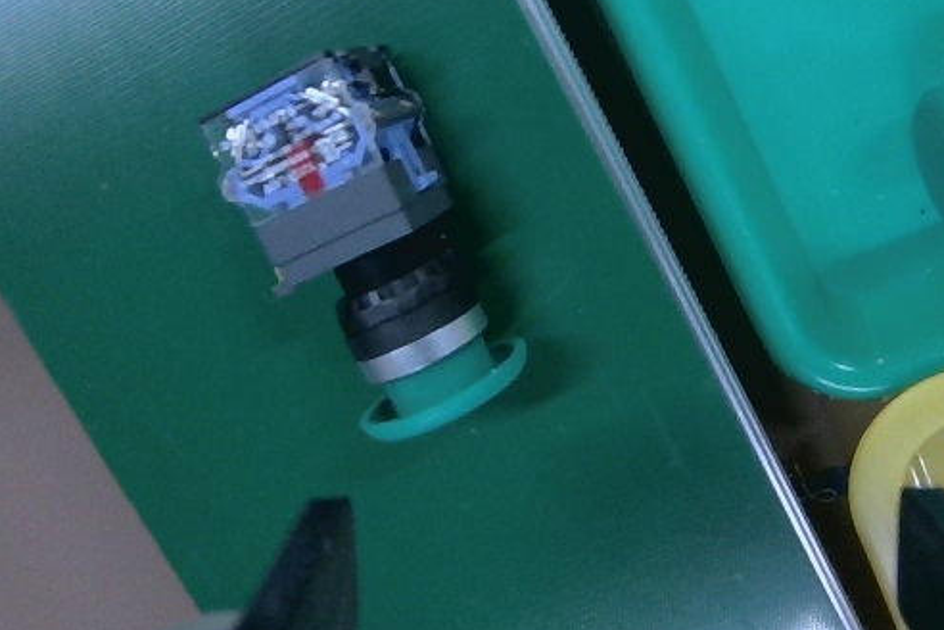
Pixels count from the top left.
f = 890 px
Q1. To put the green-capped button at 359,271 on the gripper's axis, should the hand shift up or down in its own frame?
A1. up

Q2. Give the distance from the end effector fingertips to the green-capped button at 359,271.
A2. 6.9 cm

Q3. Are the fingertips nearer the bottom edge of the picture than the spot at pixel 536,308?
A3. yes

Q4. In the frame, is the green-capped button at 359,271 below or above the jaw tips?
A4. above

